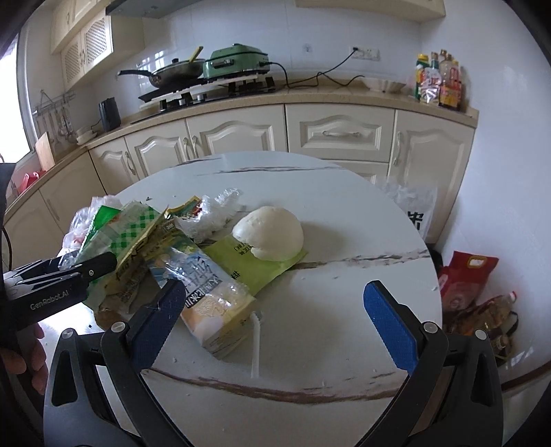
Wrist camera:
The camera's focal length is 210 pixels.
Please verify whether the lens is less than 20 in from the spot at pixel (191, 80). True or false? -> False.
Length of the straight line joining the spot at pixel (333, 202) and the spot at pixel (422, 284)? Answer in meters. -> 0.151 m.
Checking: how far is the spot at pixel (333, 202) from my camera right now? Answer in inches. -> 10.5 in.
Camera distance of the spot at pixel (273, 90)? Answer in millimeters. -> 776 mm.
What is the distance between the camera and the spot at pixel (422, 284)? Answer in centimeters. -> 15.4 cm.
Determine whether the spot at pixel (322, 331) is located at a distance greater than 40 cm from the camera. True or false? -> False.
